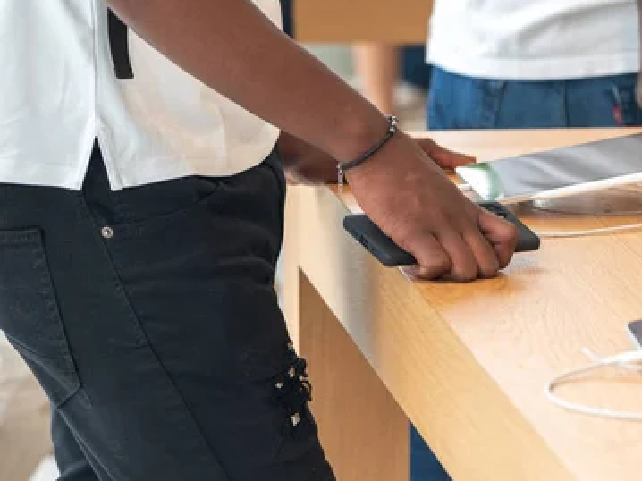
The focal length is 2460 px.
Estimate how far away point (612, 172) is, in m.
2.072
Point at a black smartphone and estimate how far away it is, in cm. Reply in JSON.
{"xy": [406, 258], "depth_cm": 192.4}
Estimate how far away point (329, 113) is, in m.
1.854
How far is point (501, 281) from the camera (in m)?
1.928
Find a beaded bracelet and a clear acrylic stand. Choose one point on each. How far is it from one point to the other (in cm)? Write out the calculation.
Beaded bracelet: pixel (369, 152), depth ≈ 188.8 cm
Clear acrylic stand: pixel (617, 201), depth ≈ 214.7 cm
Offset across the image ≈ 20.3 cm
Depth offset = 214.7 - 188.8 = 25.9 cm
Straight-line distance = √(offset across the image² + depth offset²) = √(20.3² + 25.9²) = 32.9 cm
